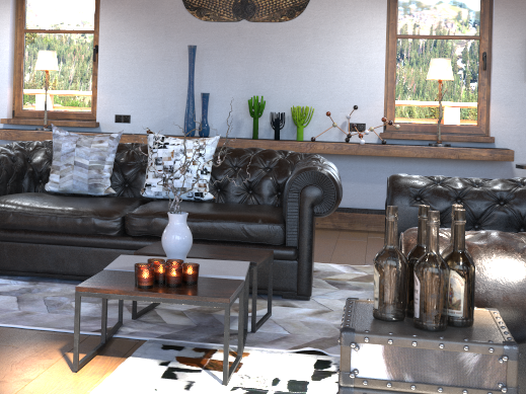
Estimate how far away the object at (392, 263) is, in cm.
227.9
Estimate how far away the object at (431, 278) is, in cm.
219.5
